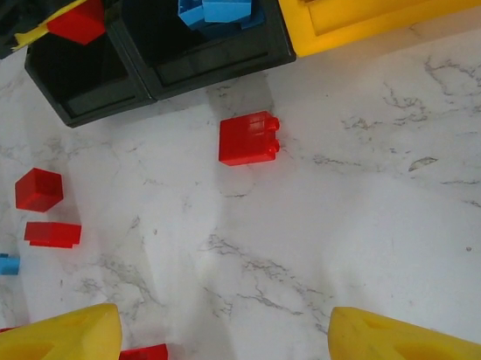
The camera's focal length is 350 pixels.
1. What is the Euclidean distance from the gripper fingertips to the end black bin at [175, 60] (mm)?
211 millimeters
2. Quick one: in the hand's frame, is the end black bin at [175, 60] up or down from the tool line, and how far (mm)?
up 53 millimeters
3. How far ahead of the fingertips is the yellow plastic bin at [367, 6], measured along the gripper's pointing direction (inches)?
5.6 inches
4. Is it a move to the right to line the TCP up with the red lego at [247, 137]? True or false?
true
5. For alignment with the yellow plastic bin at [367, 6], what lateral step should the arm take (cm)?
right 7.7 centimeters
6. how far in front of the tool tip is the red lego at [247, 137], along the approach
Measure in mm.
164 millimeters
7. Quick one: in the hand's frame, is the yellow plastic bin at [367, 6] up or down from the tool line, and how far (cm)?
up 8.6 centimeters
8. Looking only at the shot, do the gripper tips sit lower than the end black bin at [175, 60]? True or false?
true
